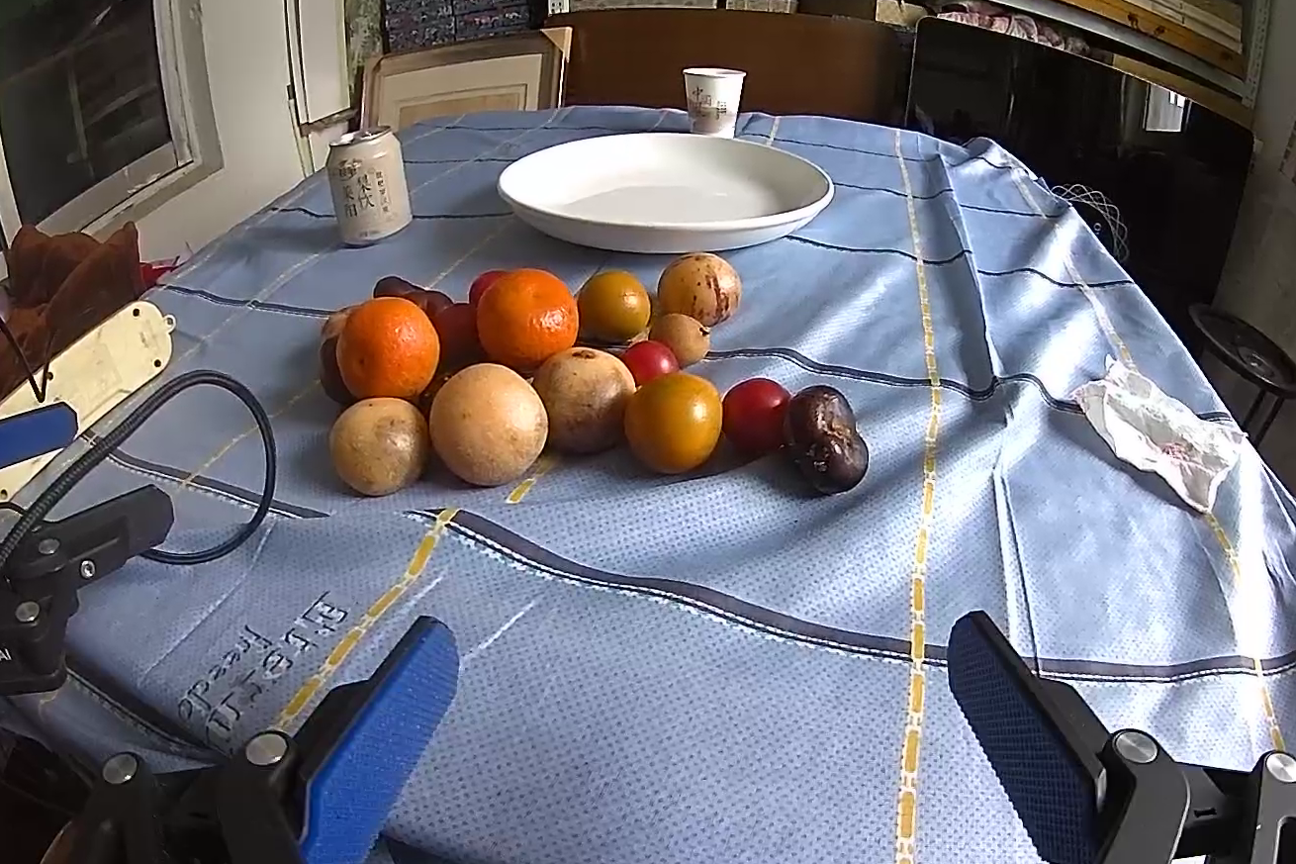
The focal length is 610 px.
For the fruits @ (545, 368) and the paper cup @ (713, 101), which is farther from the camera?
the paper cup

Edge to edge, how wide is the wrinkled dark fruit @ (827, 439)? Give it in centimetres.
about 3.0 centimetres

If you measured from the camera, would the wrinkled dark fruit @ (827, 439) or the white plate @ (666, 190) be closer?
the wrinkled dark fruit

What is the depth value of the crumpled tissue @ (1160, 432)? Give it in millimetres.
about 261 millimetres

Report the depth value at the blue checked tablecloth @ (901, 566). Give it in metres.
about 0.202 metres

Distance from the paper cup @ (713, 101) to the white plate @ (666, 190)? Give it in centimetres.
about 22.3 centimetres

